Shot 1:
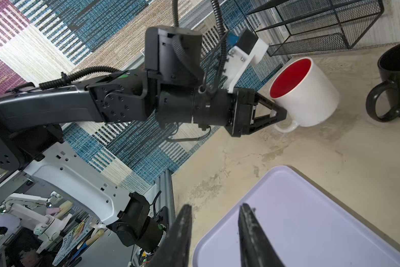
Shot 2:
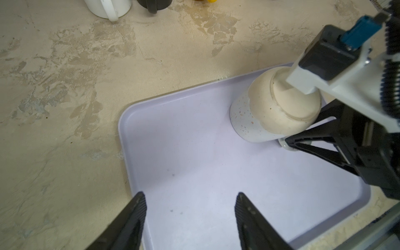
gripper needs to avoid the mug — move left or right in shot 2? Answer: Right.
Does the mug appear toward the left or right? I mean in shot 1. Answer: Right.
